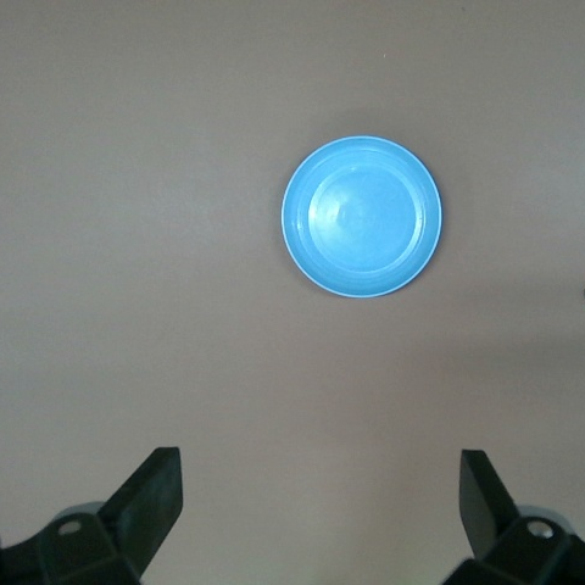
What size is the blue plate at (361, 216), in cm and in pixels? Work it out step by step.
True span ≈ 20.2 cm
Edge pixels: (280, 216), (443, 216)
Span in pixels = 443 − 280 = 163 px
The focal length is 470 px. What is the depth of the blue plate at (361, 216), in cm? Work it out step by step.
Distance from the camera = focal length × true span / span in pixels = 470 × 20.2 / 163 = 58.2 cm
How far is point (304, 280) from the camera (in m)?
0.628
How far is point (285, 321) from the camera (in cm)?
63.6
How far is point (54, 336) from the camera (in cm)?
65.5
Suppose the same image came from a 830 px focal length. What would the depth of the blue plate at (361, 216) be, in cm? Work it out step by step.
Distance from the camera = focal length × true span / span in pixels = 830 × 20.2 / 163 = 102.9 cm
